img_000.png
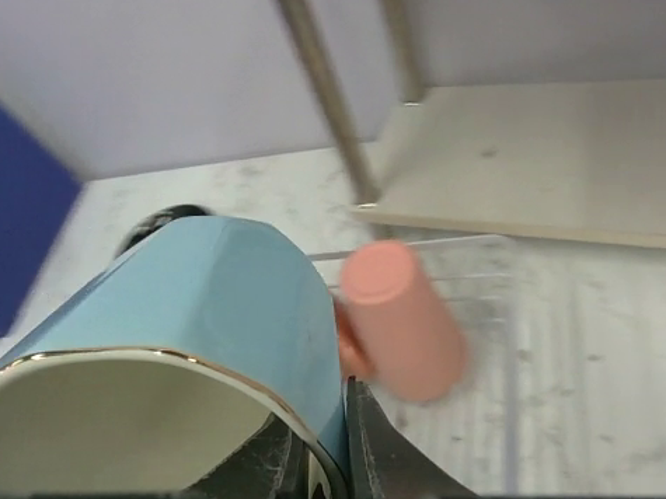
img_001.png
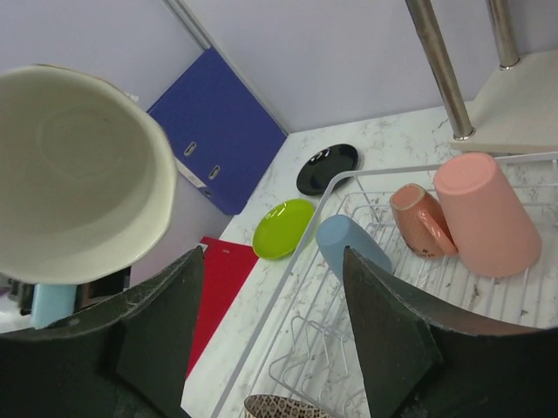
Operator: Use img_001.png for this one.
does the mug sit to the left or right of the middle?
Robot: Right
